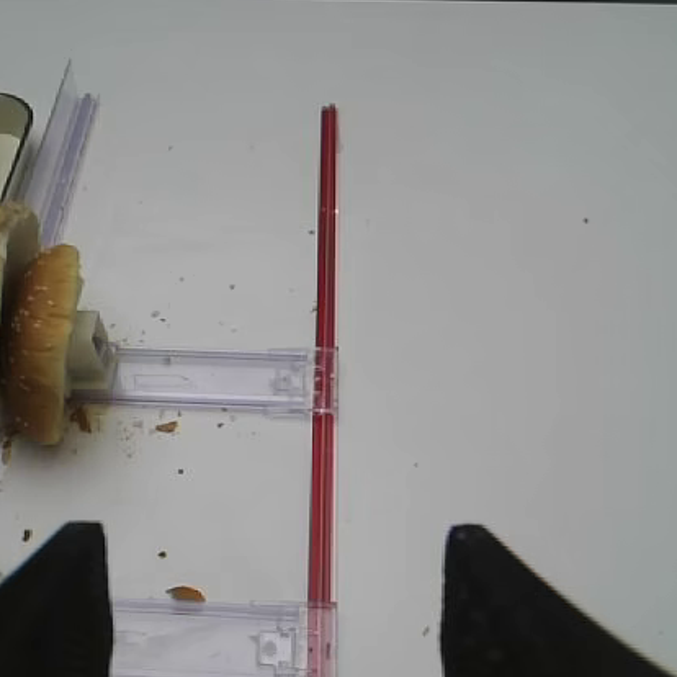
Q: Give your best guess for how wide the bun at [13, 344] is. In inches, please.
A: 1.0 inches
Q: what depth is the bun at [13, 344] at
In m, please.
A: 0.335 meters
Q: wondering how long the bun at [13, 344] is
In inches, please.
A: 3.4 inches
